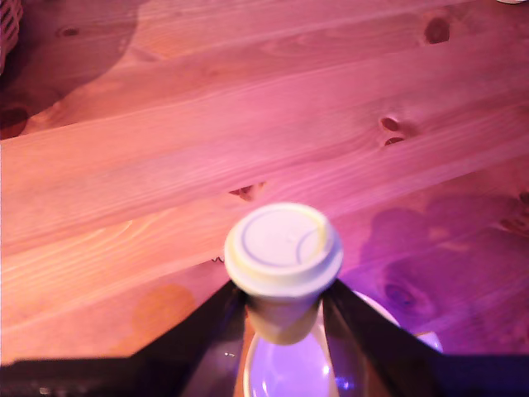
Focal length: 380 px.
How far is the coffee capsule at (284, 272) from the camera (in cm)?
10.6
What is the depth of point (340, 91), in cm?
33.9
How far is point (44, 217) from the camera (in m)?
0.26
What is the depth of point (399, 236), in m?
0.28
